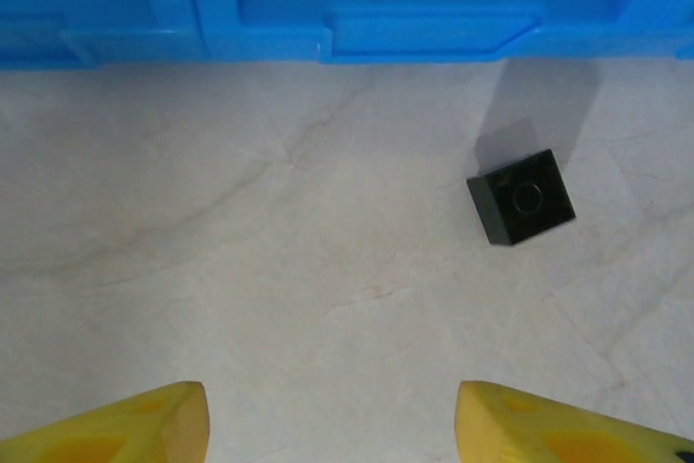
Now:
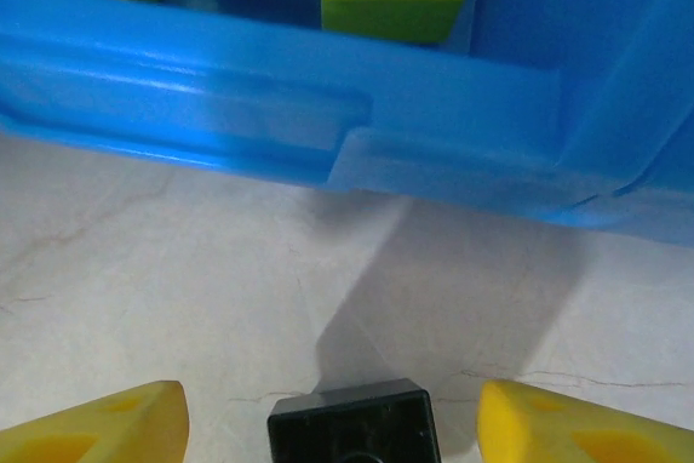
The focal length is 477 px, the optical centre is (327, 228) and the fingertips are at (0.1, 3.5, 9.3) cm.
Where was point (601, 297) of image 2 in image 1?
[608, 96]
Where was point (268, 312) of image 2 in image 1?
[445, 139]
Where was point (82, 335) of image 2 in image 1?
[352, 173]
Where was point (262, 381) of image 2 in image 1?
[451, 175]
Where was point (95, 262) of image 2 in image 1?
[345, 132]
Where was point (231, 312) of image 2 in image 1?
[427, 144]
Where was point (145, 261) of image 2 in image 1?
[373, 126]
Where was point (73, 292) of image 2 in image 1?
[339, 151]
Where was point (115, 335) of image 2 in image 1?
[370, 169]
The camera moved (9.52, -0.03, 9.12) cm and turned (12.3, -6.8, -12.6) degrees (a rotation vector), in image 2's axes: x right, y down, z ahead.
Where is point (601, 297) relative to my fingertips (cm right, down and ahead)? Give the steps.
Match in image 1: (608, 96)
Lens distortion: small
With the camera's turn undone = (608, 96) rotated by (-12.3, 6.8, 12.6) degrees = (695, 268)
Shift in x = 695 - 601 = 94 px
Pixels from centre = 695 - 327 = 368 px
Depth = (focal length × move right - pixels from centre × move ahead) / shift = (477 × 9.52 - 368 × 9.12) / 94 = (4541.04 - 3356.16) / 94 = 1184.88 / 94 = 12.6 cm
Right of the camera = (x - centre x) × depth / focal length = (601 - 327) × 12.6 / 477 = 7.2 cm
Down from the camera = (y - centre y) × depth / focal length = (297 - 228) × 12.6 / 477 = 1.8 cm
Offset = (right, down, depth) - fingertips = (7.2, 1.8, 12.6) - (0.1, 3.5, 9.3) = (7.1, -1.7, 3.3) cm
Would closing now pinch that exact spot? no
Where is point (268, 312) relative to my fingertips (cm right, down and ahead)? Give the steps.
Match in image 1: (445, 139)
Lens distortion: small
With the camera's turn undone = (445, 139) rotated by (-12.3, 6.8, 12.6) degrees = (511, 275)
Shift in x = 511 - 268 = 243 px
Pixels from centre = 511 - 327 = 184 px
Depth = (focal length × move right - pixels from centre × move ahead) / shift = (477 × 9.52 - 184 × 9.12) / 243 = (4541.04 - 1678.08) / 243 = 2862.96 / 243 = 11.8 cm
Right of the camera = (x - centre x) × depth / focal length = (268 - 327) × 11.8 / 477 = -1.5 cm
Down from the camera = (y - centre y) × depth / focal length = (312 - 228) × 11.8 / 477 = 2.1 cm
Offset = (right, down, depth) - fingertips = (-1.5, 2.1, 11.8) - (0.1, 3.5, 9.3) = (-1.6, -1.4, 2.5) cm
Would closing now pinch that exact spot? no
